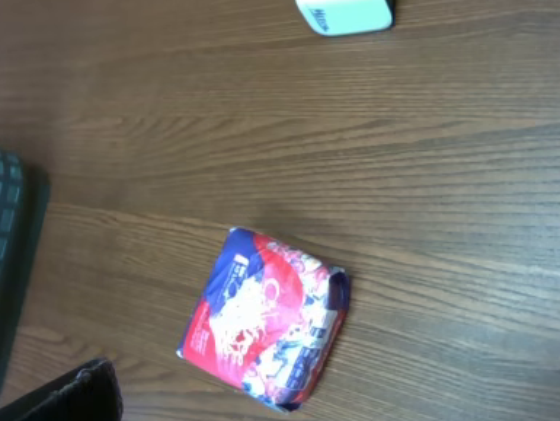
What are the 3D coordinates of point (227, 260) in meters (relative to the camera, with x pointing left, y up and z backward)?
(0.045, -0.044, -0.433)

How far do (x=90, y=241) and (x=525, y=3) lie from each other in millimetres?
561

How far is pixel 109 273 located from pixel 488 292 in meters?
0.444

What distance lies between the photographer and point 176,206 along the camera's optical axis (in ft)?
1.860

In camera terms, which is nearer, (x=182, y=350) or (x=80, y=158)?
(x=182, y=350)

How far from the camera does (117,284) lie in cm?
59.4

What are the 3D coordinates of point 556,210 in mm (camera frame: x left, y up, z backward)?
(-218, 0, -346)

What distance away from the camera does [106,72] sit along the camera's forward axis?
0.689 meters

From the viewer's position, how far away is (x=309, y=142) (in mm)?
486

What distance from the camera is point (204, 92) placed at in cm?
58.0

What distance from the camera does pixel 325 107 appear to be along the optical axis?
48.3 cm

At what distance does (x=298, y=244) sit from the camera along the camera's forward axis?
46.9cm

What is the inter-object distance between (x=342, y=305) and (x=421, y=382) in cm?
9.2

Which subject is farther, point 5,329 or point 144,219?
point 5,329

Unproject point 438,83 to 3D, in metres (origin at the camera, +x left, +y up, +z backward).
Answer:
(-0.147, 0.117, -0.421)

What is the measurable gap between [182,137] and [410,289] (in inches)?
13.10

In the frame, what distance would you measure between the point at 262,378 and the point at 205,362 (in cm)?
6.4

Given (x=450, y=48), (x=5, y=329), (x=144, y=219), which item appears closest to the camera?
(x=450, y=48)

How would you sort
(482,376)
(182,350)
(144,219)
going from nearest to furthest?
1. (482,376)
2. (182,350)
3. (144,219)

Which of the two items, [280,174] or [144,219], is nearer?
[280,174]

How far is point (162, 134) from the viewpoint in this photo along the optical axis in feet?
1.982

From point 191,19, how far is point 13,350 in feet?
1.607

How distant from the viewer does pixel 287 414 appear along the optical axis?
440 mm
